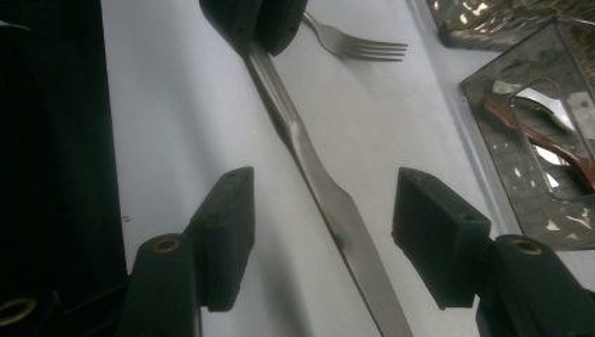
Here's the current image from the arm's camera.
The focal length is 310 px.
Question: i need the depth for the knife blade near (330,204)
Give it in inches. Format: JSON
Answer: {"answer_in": 3.7}

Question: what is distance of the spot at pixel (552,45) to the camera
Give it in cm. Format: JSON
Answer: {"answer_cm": 19.9}

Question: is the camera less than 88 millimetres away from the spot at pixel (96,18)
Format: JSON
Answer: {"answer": false}

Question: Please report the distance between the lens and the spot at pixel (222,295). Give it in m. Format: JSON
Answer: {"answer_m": 0.071}

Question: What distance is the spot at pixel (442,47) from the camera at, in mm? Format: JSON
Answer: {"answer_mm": 272}

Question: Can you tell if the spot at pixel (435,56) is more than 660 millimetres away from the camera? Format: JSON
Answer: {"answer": false}

